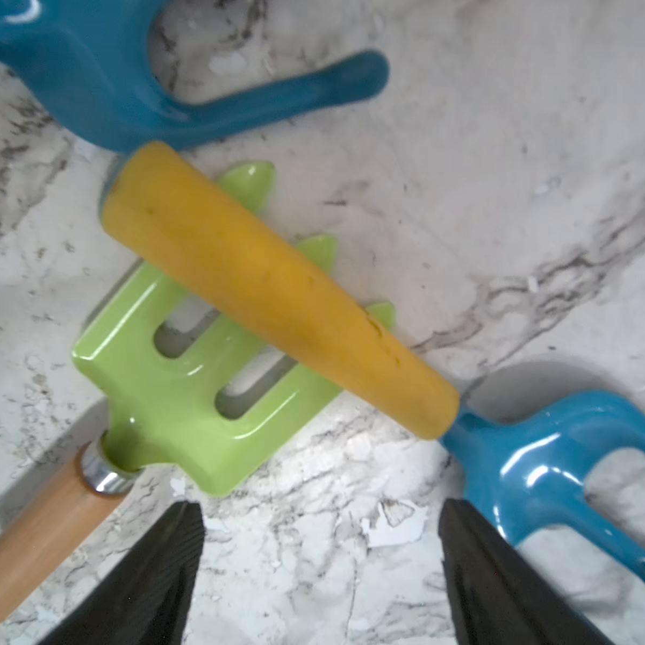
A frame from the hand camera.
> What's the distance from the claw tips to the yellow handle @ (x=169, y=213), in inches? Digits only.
3.2
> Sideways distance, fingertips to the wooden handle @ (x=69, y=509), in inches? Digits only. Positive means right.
-3.1
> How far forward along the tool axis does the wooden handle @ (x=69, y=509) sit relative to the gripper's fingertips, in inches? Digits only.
0.6
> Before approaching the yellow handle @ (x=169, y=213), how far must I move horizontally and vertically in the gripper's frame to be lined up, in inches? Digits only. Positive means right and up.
-1.2, 2.8
